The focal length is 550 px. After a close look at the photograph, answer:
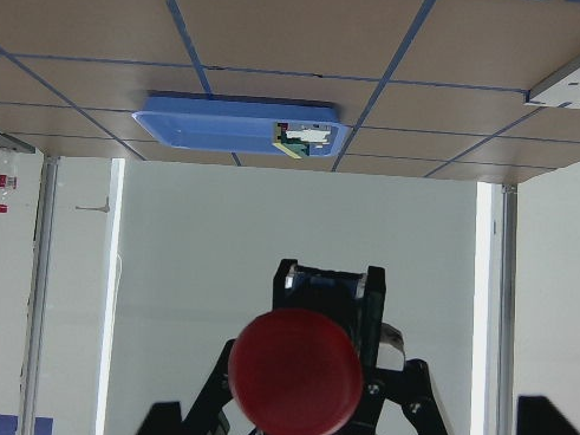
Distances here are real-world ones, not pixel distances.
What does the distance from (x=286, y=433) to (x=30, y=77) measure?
2.515ft

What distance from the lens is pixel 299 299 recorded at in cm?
22.6

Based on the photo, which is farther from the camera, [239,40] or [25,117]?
[25,117]

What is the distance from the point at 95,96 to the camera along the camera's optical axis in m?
0.856

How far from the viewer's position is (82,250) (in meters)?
2.495

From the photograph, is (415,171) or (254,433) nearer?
(254,433)

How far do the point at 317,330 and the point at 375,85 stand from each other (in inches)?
23.88

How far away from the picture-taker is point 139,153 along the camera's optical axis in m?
1.313

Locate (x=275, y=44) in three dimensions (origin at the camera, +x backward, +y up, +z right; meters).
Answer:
(-0.609, 0.192, -0.016)

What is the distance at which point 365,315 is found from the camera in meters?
0.229

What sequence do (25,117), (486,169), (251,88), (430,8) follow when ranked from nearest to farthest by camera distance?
(430,8) → (251,88) → (25,117) → (486,169)

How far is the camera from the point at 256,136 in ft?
3.412

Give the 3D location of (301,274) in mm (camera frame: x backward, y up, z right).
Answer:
(-231, -24, 5)

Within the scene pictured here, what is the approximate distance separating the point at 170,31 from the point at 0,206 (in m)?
1.017

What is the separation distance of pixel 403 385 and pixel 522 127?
761mm

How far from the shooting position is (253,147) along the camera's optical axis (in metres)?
1.058

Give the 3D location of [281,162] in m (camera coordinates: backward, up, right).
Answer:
(-1.332, 0.133, -0.020)

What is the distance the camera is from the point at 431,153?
1118mm

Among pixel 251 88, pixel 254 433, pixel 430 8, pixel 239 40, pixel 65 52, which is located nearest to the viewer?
pixel 254 433

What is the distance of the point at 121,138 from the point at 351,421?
102.6cm

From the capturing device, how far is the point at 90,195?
2.495m

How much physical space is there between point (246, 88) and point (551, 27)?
0.398m

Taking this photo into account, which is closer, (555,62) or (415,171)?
(555,62)
